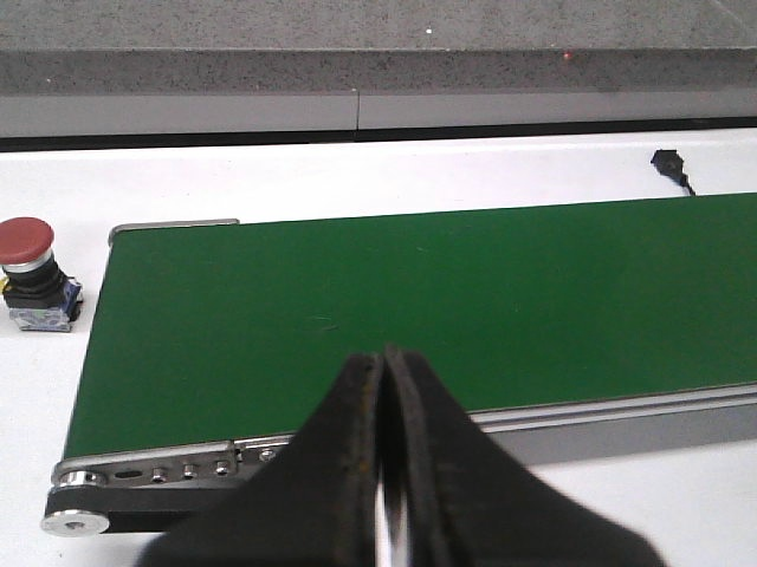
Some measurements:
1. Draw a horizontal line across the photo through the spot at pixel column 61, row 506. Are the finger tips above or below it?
In the photo, the finger tips are above the spot at pixel column 61, row 506.
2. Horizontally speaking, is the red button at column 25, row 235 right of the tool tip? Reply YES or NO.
NO
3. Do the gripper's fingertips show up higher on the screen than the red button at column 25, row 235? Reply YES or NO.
NO.
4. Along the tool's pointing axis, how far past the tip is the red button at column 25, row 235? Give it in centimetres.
The forward distance from the fingertips along the gripper's pointing direction to the red button at column 25, row 235 is 24.3 centimetres.
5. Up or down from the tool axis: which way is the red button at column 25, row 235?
To aim directly at the red button at column 25, row 235, the end effector must shift, in its own frame, down.
